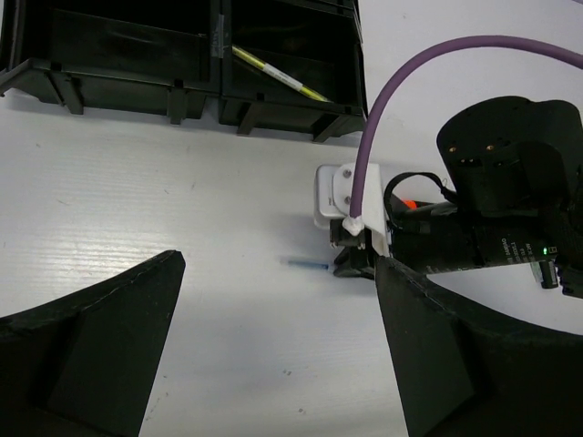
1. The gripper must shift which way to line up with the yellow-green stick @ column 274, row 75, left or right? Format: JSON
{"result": "left"}
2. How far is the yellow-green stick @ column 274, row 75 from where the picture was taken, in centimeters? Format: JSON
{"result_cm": 40.7}
